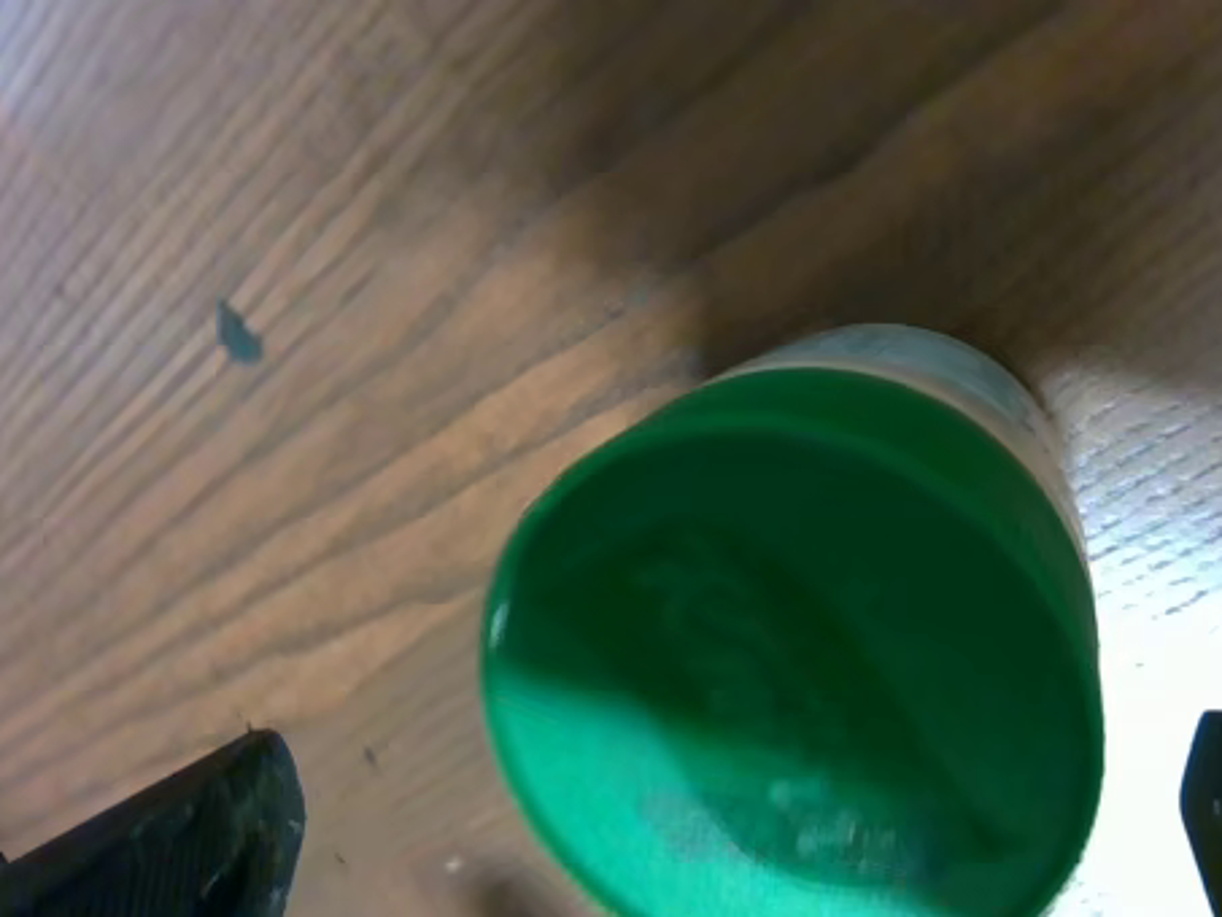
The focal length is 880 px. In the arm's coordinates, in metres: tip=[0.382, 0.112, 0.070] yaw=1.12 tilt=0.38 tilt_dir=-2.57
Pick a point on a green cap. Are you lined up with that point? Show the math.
Green cap: at (791, 664)
Going straight down, the gripper lands at: (723, 802)
Offset right in the image ≈ 0.007 m
Offset up in the image ≈ 0.018 m
Image right, in the arm's axes = (cos(yaw), sin(yaw)) = (cos(1.12), sin(1.12)) = (0.436, 0.900)
Image up, in the arm's axes = (-sin(yaw), cos(yaw)) = (-0.900, 0.436)
Move = offset right · image right + offset up · image up = 0.007 · (0.436, 0.900) + 0.018 · (-0.900, 0.436) = (-0.013, 0.014) m
Goal = tip + move = (0.382, 0.112) + (-0.013, 0.014) = (0.369, 0.126) m
Length of the move = √((-0.013)² + 0.014²) = 0.019 m
Lined up (within 0.02 m)? 0.019 < 0.02, so yes
